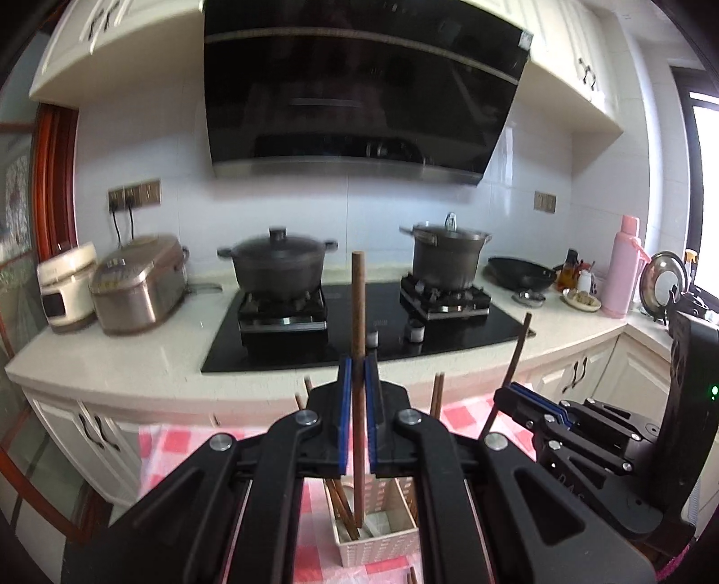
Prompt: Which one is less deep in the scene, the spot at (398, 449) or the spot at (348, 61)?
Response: spot at (398, 449)

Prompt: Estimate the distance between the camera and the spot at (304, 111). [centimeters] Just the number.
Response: 61

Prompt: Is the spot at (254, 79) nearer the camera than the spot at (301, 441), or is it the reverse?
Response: spot at (301, 441)

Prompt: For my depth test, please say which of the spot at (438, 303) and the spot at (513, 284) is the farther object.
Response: spot at (513, 284)

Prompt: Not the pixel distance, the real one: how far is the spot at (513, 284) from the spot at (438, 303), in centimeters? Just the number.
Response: 42

